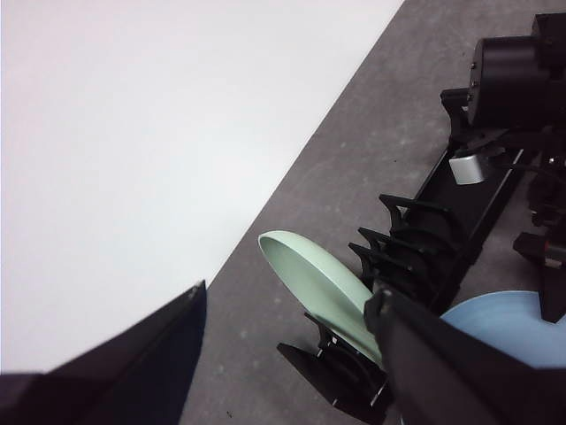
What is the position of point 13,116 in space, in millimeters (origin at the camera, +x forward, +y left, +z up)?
(639, 438, 153)

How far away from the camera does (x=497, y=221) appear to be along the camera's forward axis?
46.1 centimetres

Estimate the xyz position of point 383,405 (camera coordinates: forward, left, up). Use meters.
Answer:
(0.427, -0.099, -0.204)

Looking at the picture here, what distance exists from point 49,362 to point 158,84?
0.531 meters

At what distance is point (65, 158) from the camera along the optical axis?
678 millimetres

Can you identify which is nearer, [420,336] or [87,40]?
[420,336]

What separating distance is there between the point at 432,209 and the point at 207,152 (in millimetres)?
480

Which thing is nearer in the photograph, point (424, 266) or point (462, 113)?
point (424, 266)

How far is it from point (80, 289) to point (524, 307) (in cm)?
68.7

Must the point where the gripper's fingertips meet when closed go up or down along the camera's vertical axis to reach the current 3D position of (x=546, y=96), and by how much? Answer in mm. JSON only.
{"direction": "up", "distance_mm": 105}

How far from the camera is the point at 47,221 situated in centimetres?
67.8

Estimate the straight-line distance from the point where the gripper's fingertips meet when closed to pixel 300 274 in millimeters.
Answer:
340

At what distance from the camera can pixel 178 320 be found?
0.102 meters

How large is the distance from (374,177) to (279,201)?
0.234 m

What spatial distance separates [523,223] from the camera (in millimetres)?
437

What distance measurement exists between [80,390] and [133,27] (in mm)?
753

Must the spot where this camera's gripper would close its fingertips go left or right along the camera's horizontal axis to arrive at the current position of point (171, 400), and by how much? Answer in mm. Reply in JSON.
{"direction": "left", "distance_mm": 29}

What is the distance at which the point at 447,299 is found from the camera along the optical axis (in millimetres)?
445

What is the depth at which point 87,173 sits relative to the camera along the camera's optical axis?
69.6cm

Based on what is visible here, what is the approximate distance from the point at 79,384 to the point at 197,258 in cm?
76.4

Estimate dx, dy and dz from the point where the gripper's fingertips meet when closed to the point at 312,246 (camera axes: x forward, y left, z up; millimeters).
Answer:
(235, -21, -4)

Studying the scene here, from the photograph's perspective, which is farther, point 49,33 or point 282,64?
point 282,64

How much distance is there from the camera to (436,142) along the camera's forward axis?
601 mm

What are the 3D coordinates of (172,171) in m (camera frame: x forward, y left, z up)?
(0.759, 0.220, 0.079)

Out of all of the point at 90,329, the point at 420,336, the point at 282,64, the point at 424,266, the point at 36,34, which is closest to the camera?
the point at 420,336

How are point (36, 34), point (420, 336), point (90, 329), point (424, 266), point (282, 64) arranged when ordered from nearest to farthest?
1. point (420, 336)
2. point (424, 266)
3. point (36, 34)
4. point (90, 329)
5. point (282, 64)

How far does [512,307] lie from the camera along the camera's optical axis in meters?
0.385
